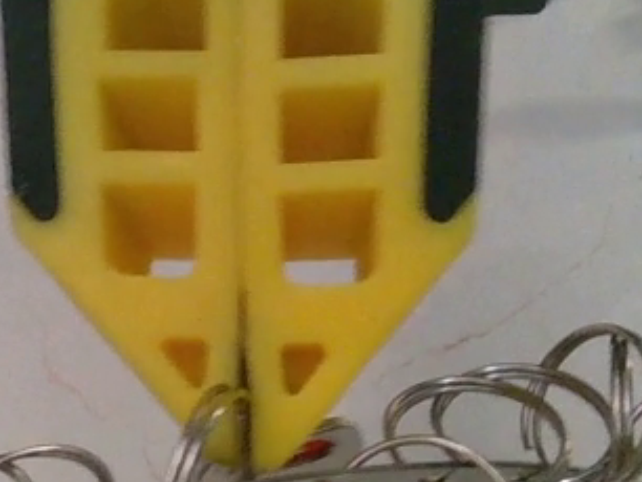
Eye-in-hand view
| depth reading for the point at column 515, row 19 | 34.7 cm |
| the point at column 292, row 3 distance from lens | 9.1 cm |
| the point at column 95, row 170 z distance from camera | 8.9 cm |
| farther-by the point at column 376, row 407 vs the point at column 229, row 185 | 17.9 cm |
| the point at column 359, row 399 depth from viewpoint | 27.2 cm |
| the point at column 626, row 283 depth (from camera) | 27.9 cm |
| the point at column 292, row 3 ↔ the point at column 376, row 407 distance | 19.7 cm |
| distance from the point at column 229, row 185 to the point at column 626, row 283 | 21.6 cm |
